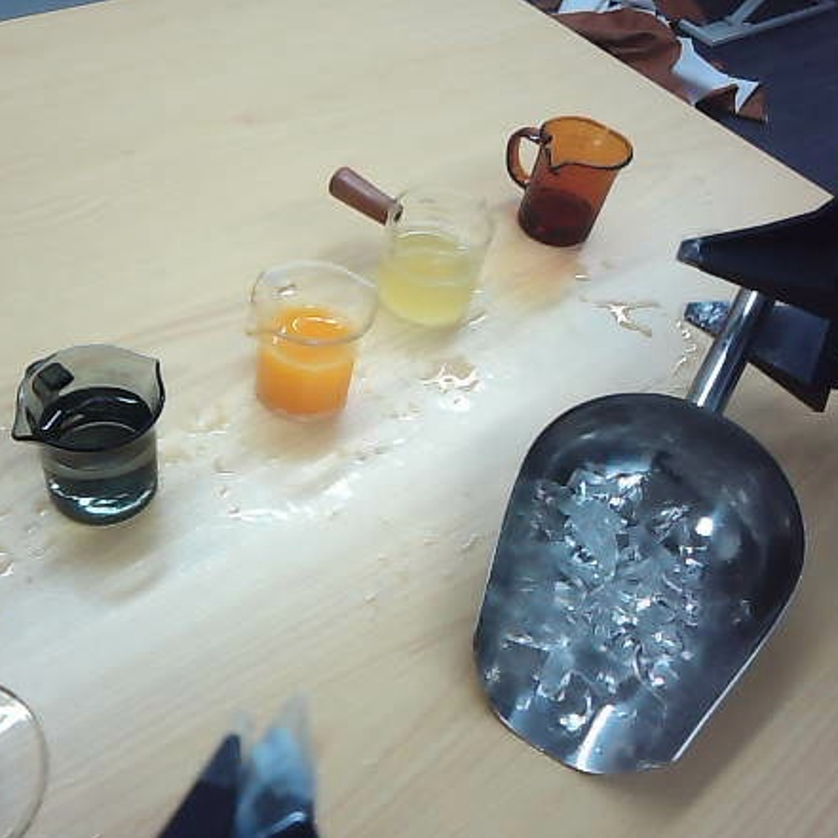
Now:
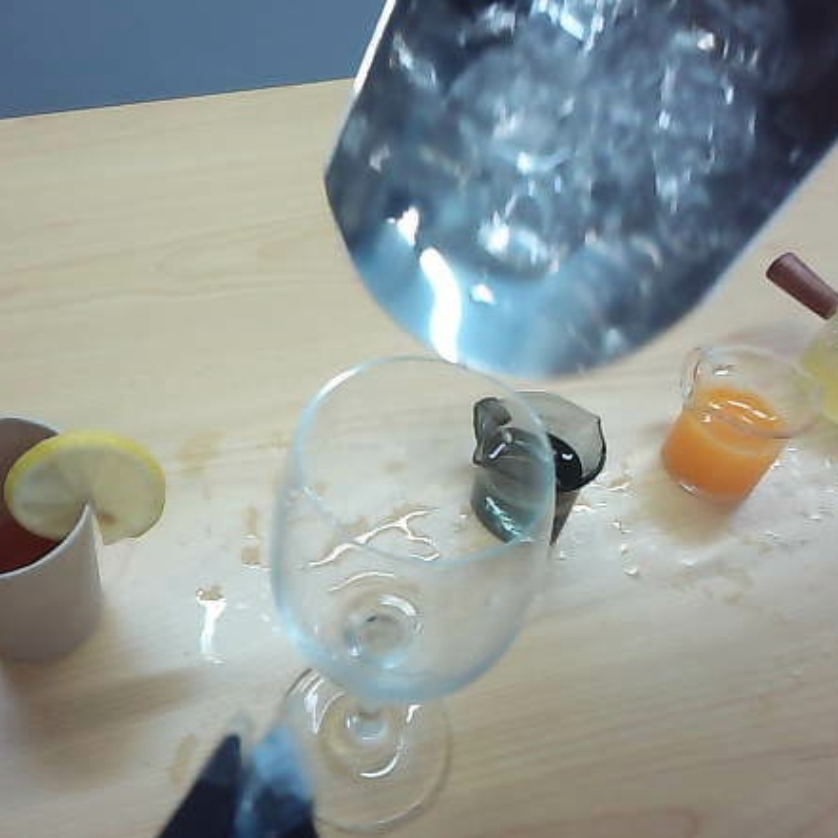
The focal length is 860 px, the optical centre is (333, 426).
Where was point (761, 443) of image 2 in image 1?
[334, 354]
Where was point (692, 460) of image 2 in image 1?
[279, 386]
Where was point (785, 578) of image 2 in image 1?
[382, 480]
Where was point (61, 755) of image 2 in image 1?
out of view
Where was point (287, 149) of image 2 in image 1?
out of view
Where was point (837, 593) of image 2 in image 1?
[430, 483]
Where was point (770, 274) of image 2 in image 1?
[332, 191]
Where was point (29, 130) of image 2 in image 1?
out of view
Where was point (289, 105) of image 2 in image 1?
out of view
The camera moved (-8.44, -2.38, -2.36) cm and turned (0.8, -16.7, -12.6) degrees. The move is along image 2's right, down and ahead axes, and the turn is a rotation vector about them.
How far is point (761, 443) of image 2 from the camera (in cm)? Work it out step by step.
Match in image 1: (334, 354)
Lens distortion: small
Corrected for the turn = (334, 354) rotated by (-0.8, 16.7, 12.6) degrees = (605, 394)
Shift in x = 605 - 761 = -156 px
Pixels from centre = 605 - 333 = 272 px
Depth = (focal length · move right - pixels from centre · move ahead) / shift = (860 · (-8.44) - 272 · (-2.36)) / (-156) = (-7258.4 - (-641.92)) / (-156) = -6616.48 / (-156) = 42.4 cm
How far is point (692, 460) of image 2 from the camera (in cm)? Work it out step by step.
Match in image 1: (279, 386)
Lens distortion: small
Corrected for the turn = (279, 386) rotated by (-0.8, 16.7, 12.6) degrees = (540, 414)
Shift in x = 540 - 692 = -152 px
Pixels from centre = 540 - 333 = 207 px
Depth = (focal length · move right - pixels from centre · move ahead) / shift = (860 · (-8.44) - 207 · (-2.36)) / (-152) = (-7258.4 - (-488.52)) / (-152) = -6769.88 / (-152) = 44.5 cm
